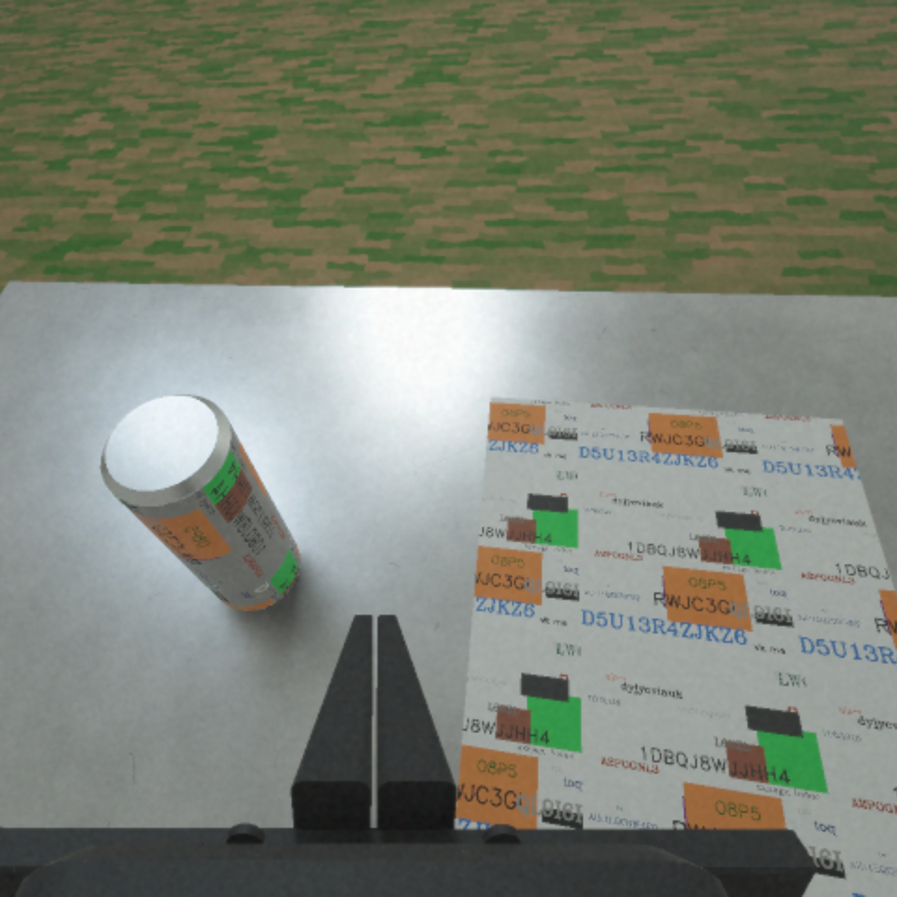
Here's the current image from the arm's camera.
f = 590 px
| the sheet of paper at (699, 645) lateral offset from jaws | 162 mm to the right |
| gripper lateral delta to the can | 67 mm to the left |
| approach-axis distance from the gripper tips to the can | 93 mm |
